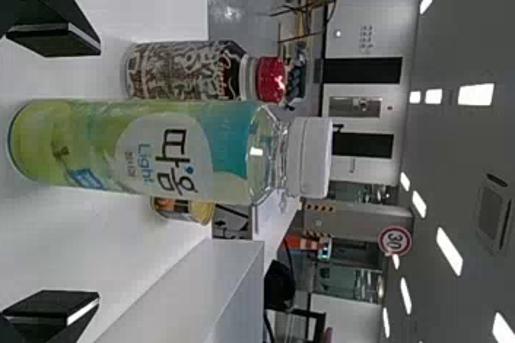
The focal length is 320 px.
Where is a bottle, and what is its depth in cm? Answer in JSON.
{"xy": [213, 152], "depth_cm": 14.7}
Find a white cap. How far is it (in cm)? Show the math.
Position in the image: (308, 168)
Endpoints: (307, 196), (311, 117)
Span in pixels = √((311 - 307)² + (196 - 117)²) = 79 px
True span ≈ 3.9 cm
Depth = focal length × true span / span in pixels = 320 × 3.9 / 79 = 15.8 cm
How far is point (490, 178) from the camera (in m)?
3.701
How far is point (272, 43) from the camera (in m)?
3.953
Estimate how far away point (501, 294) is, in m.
3.317
